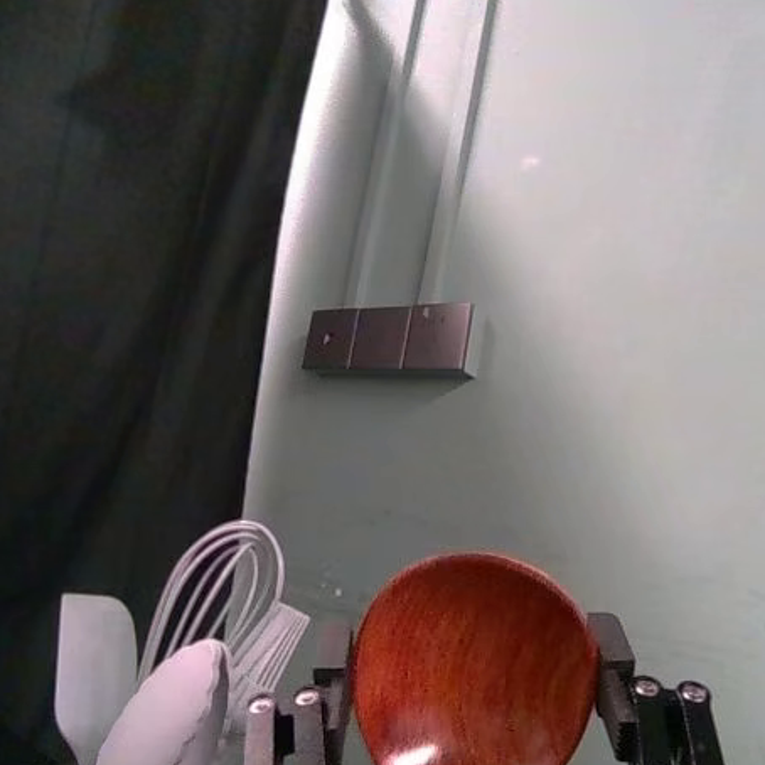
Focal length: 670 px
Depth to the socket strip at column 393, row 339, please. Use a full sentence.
Along the camera's viewing axis, the socket strip at column 393, row 339 is 861 mm out.
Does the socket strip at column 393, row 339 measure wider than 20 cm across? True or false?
false
